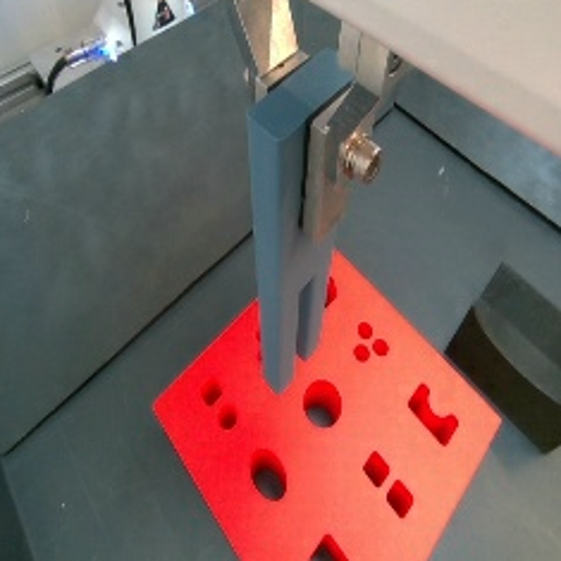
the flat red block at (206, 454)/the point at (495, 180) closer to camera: the flat red block at (206, 454)
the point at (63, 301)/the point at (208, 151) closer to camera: the point at (63, 301)
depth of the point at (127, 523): 344 mm
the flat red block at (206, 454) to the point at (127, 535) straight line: 99 mm
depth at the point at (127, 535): 340 mm
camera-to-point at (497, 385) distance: 380 mm
